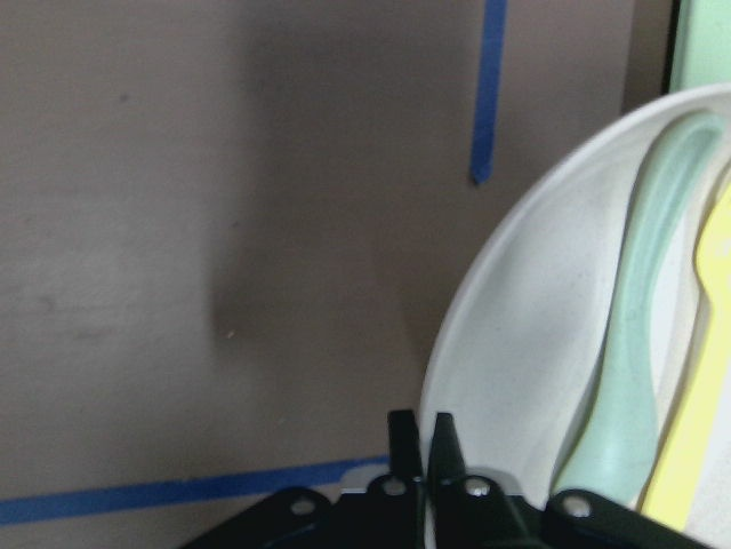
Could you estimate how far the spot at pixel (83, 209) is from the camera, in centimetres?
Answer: 19.3 centimetres
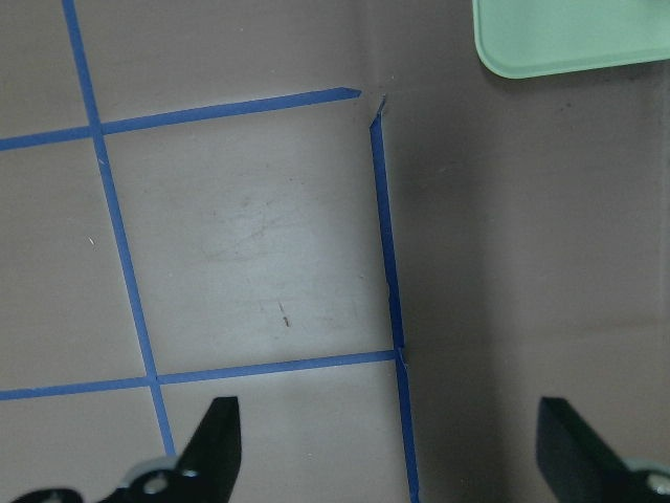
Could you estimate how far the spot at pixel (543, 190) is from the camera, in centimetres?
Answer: 42.5 centimetres
